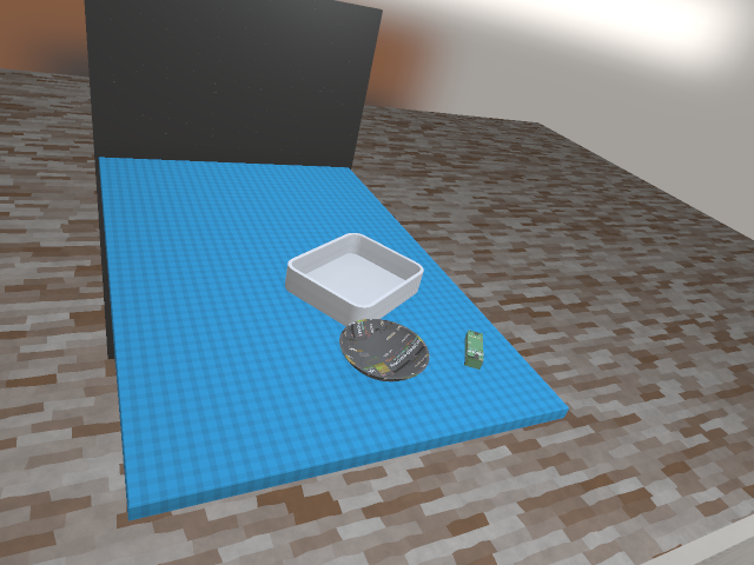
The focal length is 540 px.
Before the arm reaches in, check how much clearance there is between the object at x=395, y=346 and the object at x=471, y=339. About 0.098 metres.
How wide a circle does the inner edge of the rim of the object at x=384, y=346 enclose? About 0.159 metres.
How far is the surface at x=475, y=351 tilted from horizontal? About 1 deg.
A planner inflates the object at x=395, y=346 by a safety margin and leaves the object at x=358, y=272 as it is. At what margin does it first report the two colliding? About 0.026 metres.
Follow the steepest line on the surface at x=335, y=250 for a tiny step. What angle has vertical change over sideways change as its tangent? About 89 deg.
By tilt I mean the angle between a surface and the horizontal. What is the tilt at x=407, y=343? About 47 deg.
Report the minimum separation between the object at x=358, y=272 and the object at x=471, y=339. About 0.162 metres.
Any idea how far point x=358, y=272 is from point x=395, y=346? About 0.288 metres.
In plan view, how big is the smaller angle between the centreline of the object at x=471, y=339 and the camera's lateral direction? About 81 deg.
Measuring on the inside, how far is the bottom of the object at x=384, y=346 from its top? About 0.047 metres.
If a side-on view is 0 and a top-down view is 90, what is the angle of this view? About 31 deg.
